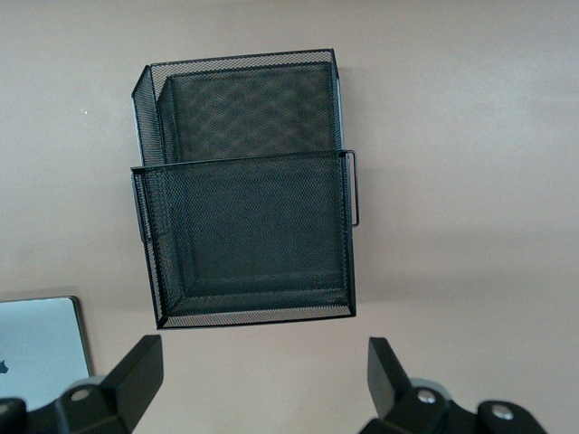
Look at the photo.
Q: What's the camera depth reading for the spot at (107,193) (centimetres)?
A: 55.5 cm
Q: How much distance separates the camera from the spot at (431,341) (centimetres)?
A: 58.4 cm
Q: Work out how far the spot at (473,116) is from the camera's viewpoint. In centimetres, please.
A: 52.3 cm
